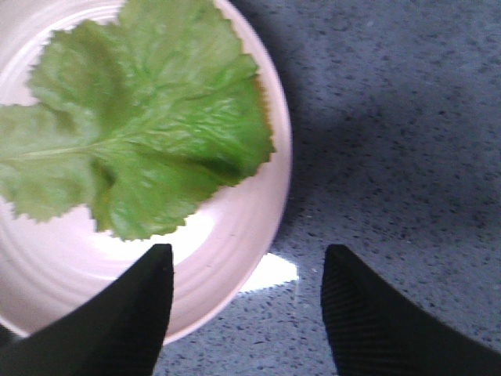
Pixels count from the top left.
Q1. Give the along-axis distance from the fingertip plane to the plate.
A1. Moving straight along its axis, the tool tip reaches the level of the plate after 3.4 in.

Q2. How much left-right adjustment before the fingers are lined up with the plate?
A2. To be in line with the plate, the fingertips should slide 4.2 in left.

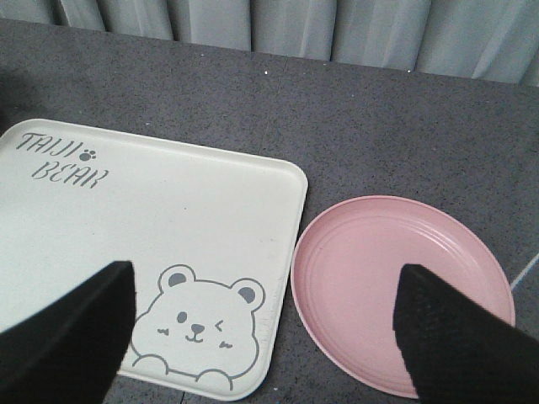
Q3. Give the along-axis distance from the fingertip plane to the tray near (203, 219).
A3. Moving straight along its axis, the tool tip reaches the level of the tray near (203, 219) after 12.3 in.

Q4. How much left-right adjustment before the fingers are lined up with the tray near (203, 219)?
A4. To be in line with the tray near (203, 219), the fingertips should slide 2.7 in left.

